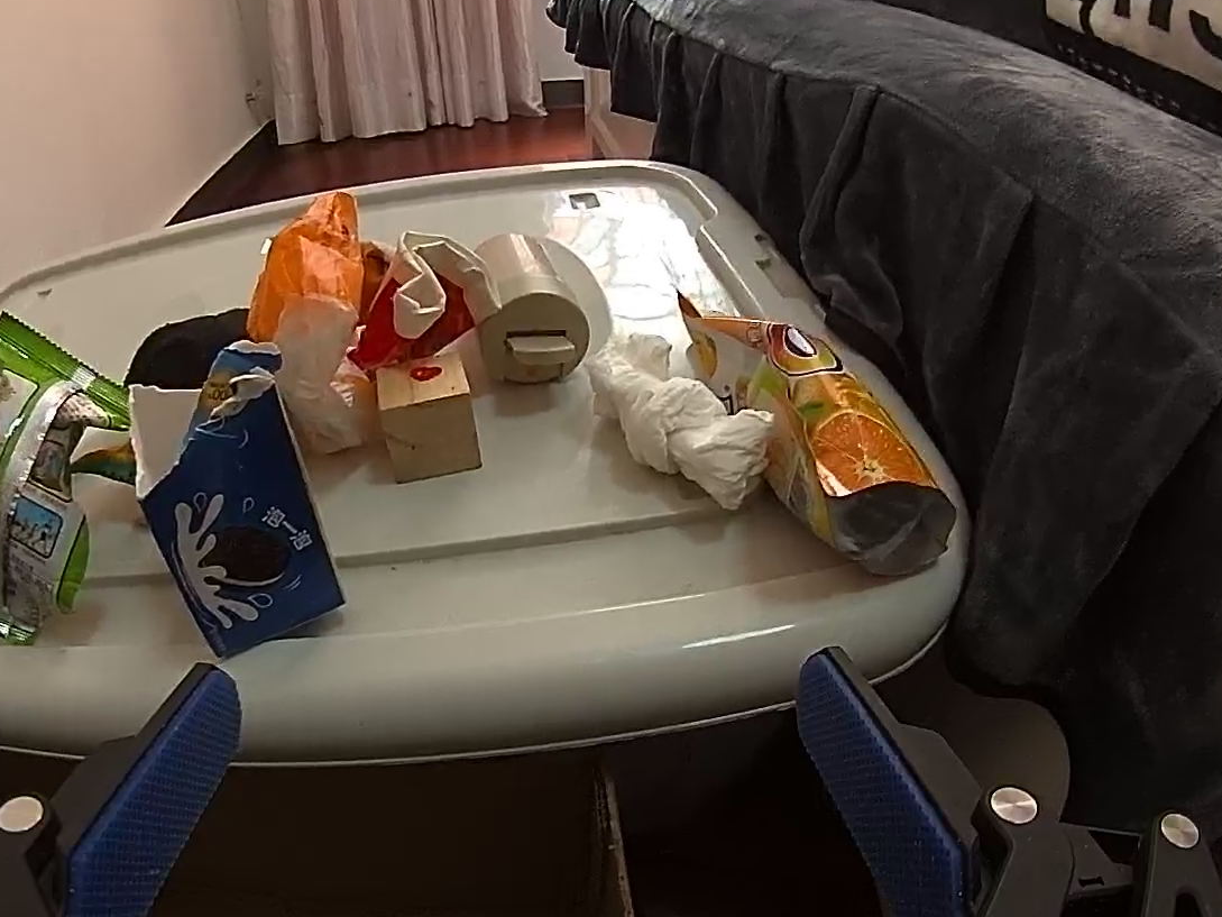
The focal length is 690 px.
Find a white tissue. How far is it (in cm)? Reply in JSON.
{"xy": [677, 428], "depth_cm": 24.0}
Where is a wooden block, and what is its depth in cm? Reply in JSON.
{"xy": [428, 407], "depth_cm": 25.2}
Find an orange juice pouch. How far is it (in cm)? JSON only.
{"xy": [845, 468], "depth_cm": 18.4}
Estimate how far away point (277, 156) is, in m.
1.882
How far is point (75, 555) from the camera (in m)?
0.207
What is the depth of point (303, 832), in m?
0.307
